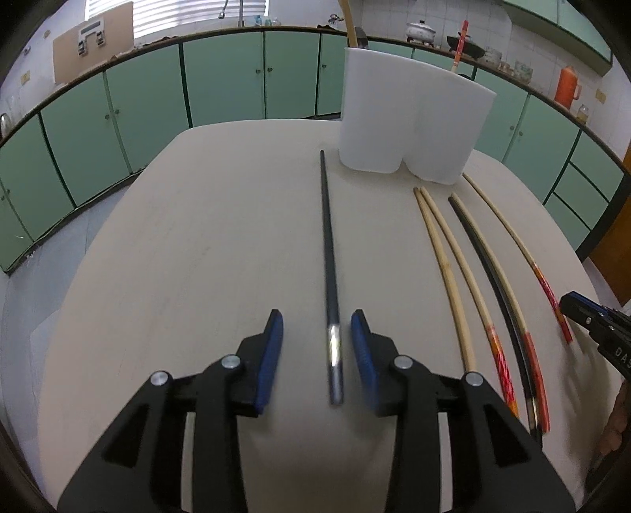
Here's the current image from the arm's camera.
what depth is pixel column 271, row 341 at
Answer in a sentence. That's 0.098 metres.
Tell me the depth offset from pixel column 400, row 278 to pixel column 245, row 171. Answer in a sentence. It's 0.073 metres farther away.
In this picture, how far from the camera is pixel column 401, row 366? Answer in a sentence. That's 0.073 metres.
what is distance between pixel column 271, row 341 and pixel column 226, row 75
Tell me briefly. Somewhere around 1.526 metres.
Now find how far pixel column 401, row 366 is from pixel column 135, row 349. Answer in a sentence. I'd say 0.138 metres.
